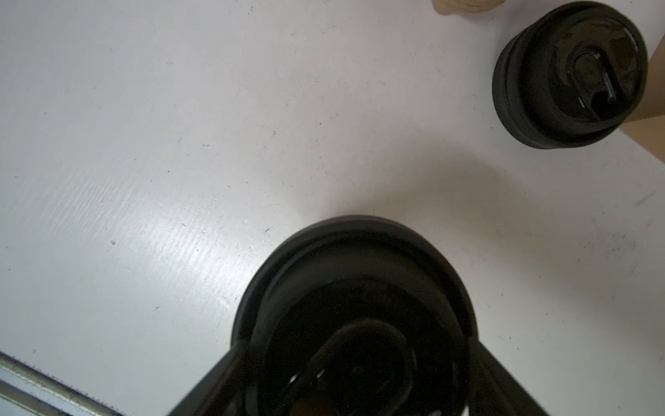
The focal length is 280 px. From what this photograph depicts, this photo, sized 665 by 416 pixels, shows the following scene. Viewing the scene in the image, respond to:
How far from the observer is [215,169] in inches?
8.30

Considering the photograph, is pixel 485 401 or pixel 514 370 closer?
pixel 485 401

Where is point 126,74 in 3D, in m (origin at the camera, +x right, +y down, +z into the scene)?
(-0.142, -0.088, 0.206)

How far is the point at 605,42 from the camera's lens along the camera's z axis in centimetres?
15.8

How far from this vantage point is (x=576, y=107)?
0.544ft

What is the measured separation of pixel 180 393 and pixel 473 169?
270 mm

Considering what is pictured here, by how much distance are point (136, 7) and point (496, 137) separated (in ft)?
0.896

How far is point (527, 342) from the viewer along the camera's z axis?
22.1cm

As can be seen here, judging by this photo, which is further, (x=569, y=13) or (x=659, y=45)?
(x=659, y=45)

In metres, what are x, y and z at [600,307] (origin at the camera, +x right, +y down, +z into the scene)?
(0.223, 0.077, 0.218)

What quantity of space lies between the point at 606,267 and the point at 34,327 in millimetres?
434

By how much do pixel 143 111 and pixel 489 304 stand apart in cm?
29.1

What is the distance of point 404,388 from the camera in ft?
0.278

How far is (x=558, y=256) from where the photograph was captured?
0.215 metres

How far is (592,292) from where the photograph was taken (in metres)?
0.217

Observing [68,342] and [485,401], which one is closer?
[485,401]

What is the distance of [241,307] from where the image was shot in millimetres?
103
